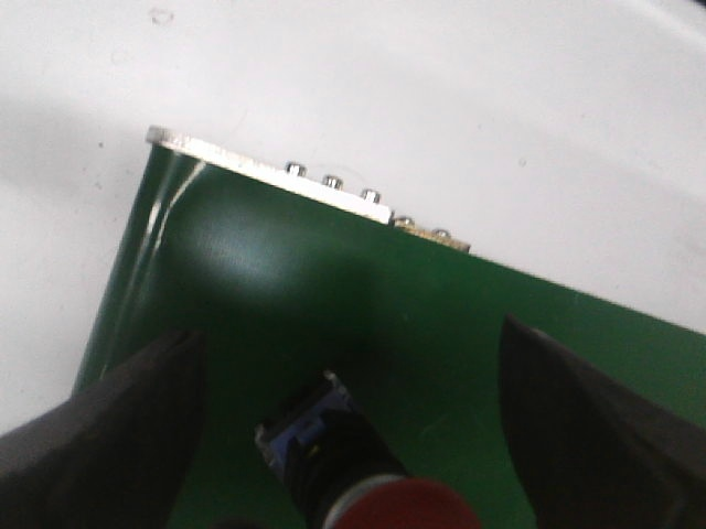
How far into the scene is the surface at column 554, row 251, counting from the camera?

28.8 cm

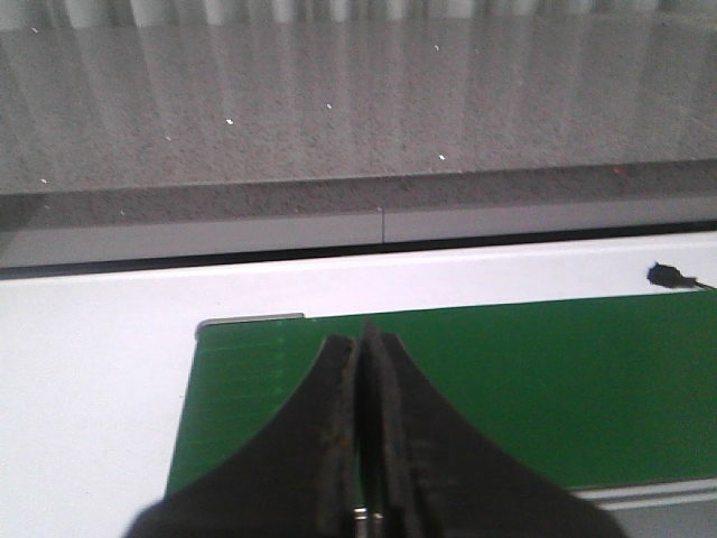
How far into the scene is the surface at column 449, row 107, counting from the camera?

68.5 cm

